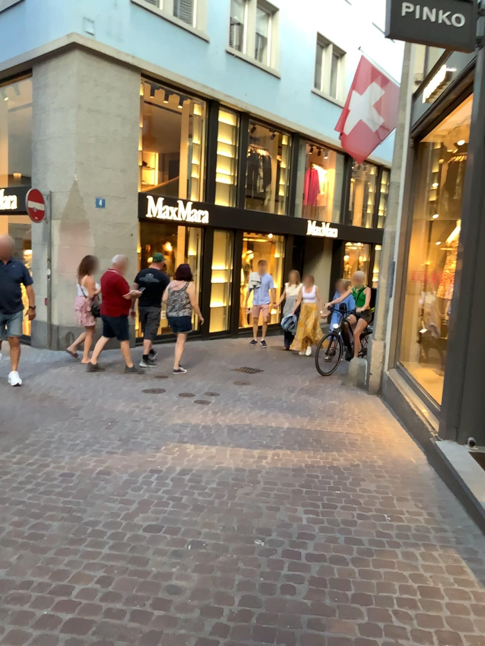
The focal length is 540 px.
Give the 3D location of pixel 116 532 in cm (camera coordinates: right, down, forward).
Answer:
(-65, 112, 279)

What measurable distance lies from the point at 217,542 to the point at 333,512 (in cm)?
79

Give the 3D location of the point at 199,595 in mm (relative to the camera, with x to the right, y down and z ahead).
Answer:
(-176, 1176, 2273)

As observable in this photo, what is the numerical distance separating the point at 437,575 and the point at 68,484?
7.18 feet

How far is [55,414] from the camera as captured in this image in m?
4.96

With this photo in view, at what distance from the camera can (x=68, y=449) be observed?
13.3 ft

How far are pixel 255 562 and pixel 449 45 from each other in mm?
3569

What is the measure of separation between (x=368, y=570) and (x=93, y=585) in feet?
4.08

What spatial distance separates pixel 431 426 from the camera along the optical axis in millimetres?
4551

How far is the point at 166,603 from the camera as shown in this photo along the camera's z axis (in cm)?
221

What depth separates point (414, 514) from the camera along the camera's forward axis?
3176mm

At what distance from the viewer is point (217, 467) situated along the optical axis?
3869mm

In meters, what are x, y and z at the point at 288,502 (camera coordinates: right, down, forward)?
(0.28, 1.13, 3.29)

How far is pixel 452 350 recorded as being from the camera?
4.11 metres

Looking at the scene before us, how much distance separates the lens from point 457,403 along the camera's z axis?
4.03 m

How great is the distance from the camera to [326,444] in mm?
4535
